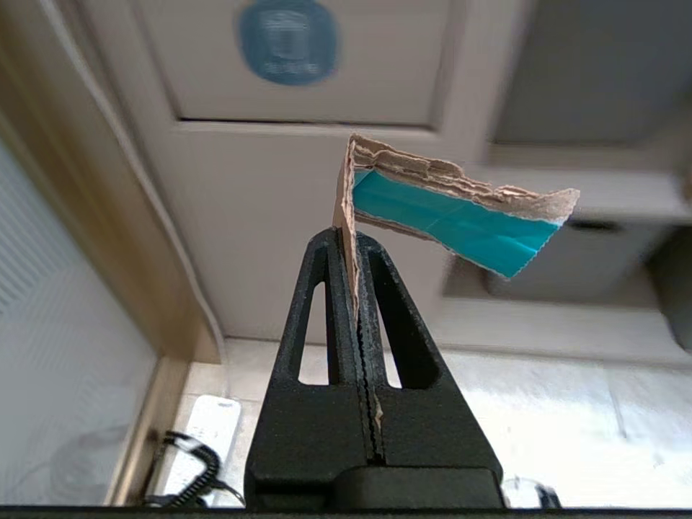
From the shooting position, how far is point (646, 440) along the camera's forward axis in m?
0.904

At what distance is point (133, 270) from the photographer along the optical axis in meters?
0.705

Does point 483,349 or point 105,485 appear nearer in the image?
point 105,485

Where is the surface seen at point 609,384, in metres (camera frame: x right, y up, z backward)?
(0.507, -0.243, -0.964)

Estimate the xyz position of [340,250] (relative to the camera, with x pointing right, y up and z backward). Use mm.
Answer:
(-2, 2, -115)

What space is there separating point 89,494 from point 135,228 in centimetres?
40.7

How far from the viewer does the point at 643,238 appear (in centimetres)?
82.6

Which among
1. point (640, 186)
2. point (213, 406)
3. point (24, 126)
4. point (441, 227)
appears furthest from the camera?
point (213, 406)

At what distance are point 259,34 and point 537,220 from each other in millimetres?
425

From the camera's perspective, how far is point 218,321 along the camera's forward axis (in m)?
0.946

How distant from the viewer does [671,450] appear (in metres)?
0.895

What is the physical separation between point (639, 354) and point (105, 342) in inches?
37.97

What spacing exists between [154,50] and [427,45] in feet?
0.901

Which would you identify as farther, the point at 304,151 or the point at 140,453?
the point at 140,453

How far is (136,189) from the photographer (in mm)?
588

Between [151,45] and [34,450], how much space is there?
49.5 cm

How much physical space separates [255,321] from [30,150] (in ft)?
1.772

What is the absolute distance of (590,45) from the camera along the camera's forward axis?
567 millimetres

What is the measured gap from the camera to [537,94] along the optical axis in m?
0.630

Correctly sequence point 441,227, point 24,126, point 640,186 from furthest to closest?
point 640,186 > point 24,126 > point 441,227

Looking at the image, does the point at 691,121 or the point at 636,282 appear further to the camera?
the point at 636,282

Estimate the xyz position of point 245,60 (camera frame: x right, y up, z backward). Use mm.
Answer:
(-105, 205, -483)

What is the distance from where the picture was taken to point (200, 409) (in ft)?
2.947
